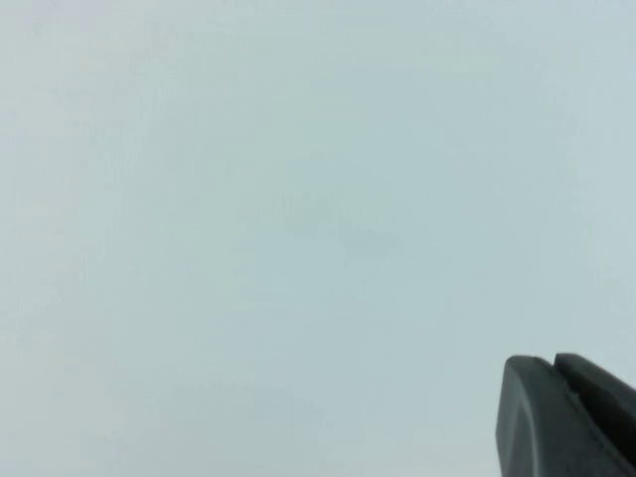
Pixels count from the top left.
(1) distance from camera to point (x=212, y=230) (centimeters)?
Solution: 33.3 cm.
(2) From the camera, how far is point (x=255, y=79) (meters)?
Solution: 0.328 m.
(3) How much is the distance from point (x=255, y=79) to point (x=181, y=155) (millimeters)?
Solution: 58 mm.
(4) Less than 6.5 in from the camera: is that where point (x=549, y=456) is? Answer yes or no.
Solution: Yes.
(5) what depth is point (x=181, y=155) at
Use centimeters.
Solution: 33.2 cm.
